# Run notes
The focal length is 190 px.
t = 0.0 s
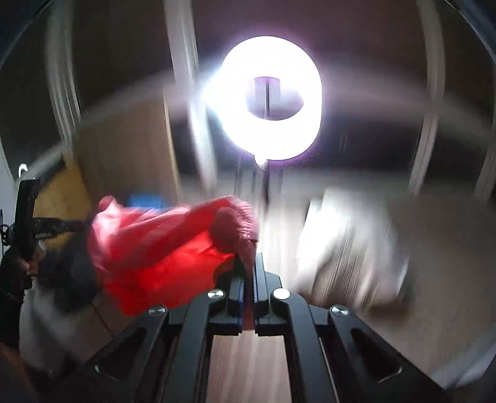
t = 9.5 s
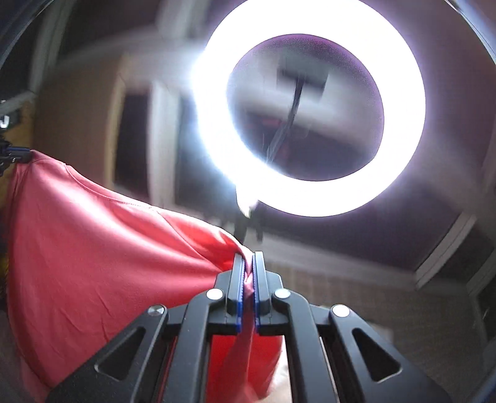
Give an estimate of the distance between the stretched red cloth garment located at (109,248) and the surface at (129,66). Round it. 36 centimetres
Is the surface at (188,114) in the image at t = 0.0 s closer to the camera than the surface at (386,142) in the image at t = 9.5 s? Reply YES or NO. NO
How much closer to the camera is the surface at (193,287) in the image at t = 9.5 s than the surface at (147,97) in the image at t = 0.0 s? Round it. 38 centimetres
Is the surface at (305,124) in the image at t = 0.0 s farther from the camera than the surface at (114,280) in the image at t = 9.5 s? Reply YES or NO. YES
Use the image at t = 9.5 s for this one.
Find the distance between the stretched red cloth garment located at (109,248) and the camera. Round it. 10 centimetres
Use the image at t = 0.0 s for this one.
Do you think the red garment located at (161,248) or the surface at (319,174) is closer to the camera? the red garment located at (161,248)
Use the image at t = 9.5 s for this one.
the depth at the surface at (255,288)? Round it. 8 centimetres
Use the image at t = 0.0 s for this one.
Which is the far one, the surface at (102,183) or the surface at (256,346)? the surface at (102,183)
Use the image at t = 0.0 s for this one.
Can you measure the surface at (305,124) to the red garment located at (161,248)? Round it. 41 centimetres
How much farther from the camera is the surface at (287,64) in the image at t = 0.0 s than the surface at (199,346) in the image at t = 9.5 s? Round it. 28 centimetres
